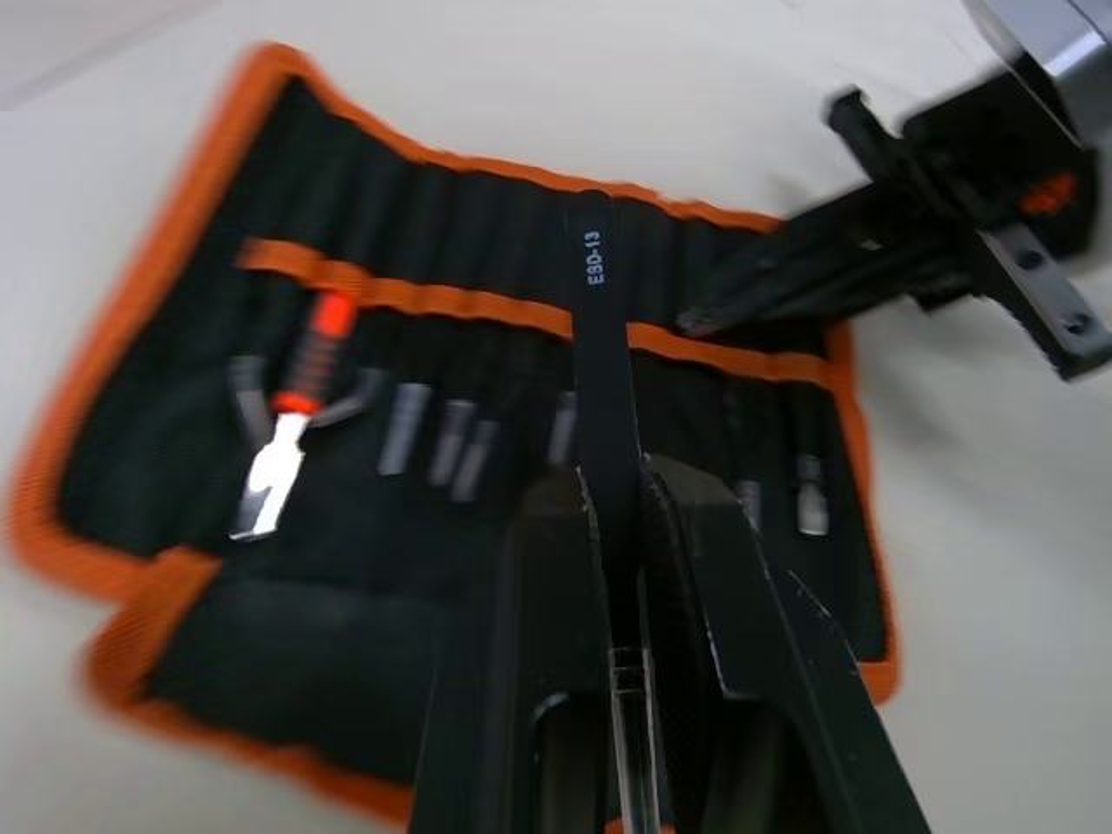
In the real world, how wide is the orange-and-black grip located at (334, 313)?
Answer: 1.1 centimeters
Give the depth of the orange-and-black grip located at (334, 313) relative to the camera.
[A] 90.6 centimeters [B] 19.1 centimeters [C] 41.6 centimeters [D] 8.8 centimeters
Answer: B
